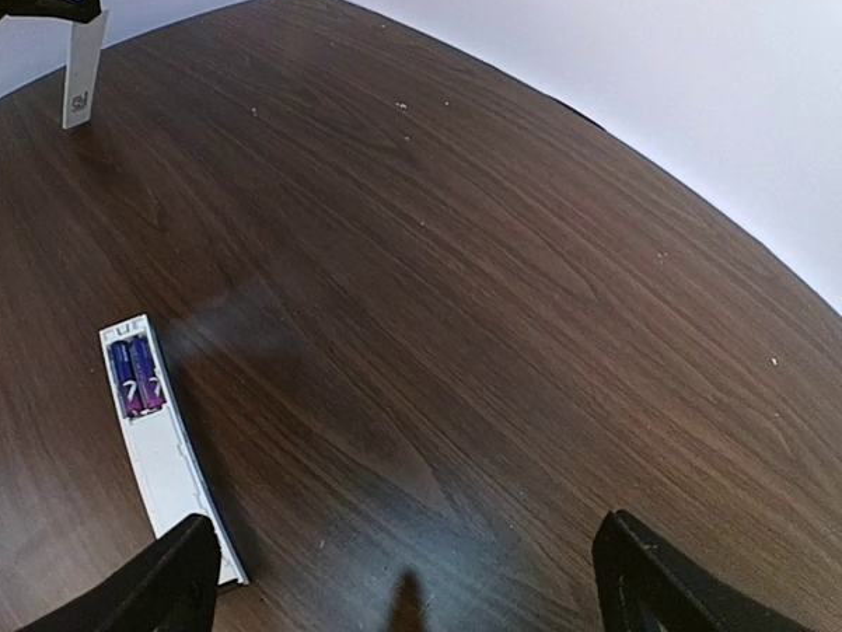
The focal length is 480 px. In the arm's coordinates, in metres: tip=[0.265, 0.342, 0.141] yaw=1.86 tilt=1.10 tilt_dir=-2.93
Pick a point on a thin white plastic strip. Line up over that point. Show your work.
Thin white plastic strip: pixel (161, 456)
Where the gripper would land: (372, 585)
Gap right in the picture ~ -0.100 m
Gap up in the picture ~ 0.049 m
Picture right, in the arm's axes = (cos(yaw), sin(yaw)) = (cos(1.86), sin(1.86)) = (-0.285, 0.958)
Picture up, in the arm's axes = (-sin(yaw), cos(yaw)) = (-0.958, -0.285)
Move = gap right * picture right + gap up * picture up = -0.100 * (-0.285, 0.958) + 0.049 * (-0.958, -0.285) = (-0.018, -0.110) m
Target = tip + move = (0.265, 0.342) + (-0.018, -0.110) = (0.247, 0.232) m
Distance to move = sqrt((-0.018)**2 + (-0.110)**2) = 0.111 m
Already lined up (within 0.02 m)? 0.111 >= 0.02, so no
